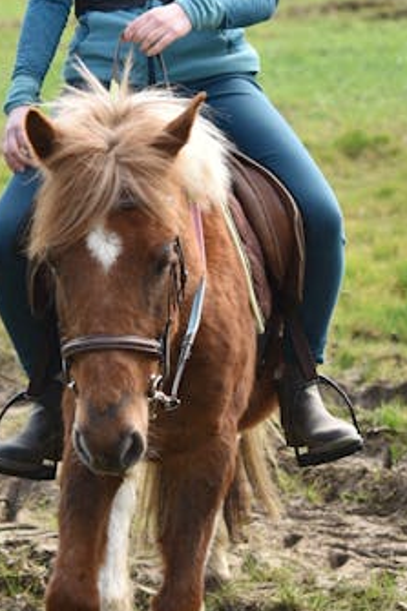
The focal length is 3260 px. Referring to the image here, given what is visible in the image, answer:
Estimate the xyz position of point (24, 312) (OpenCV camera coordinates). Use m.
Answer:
(-0.55, 0.02, 9.93)

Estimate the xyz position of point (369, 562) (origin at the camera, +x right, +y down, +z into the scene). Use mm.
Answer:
(579, 896, 11385)

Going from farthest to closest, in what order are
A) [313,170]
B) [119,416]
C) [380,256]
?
1. [380,256]
2. [313,170]
3. [119,416]

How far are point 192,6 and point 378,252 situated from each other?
1110 cm

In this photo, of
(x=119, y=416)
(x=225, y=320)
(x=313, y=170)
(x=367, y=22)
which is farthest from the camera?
(x=367, y=22)

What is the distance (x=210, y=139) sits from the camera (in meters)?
8.92

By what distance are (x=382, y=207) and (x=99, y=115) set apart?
14916 mm

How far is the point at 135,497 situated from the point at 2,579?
0.85 m

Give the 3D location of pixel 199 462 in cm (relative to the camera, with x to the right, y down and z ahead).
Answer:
(-1, 43, 884)

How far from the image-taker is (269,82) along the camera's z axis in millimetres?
33177

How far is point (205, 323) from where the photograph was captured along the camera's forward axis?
8773 millimetres

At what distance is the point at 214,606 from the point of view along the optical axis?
35.3ft

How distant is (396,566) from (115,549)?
1376 millimetres

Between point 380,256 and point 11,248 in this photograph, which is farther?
point 380,256

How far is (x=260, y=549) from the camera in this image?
11773mm

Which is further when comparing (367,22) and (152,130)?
(367,22)

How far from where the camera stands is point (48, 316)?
31.8 feet

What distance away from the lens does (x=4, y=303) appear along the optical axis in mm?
9893

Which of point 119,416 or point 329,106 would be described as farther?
point 329,106

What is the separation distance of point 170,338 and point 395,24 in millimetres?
33380

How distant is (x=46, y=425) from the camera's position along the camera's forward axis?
9.91 meters

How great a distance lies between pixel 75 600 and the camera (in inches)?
337

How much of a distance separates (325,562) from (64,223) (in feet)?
12.7
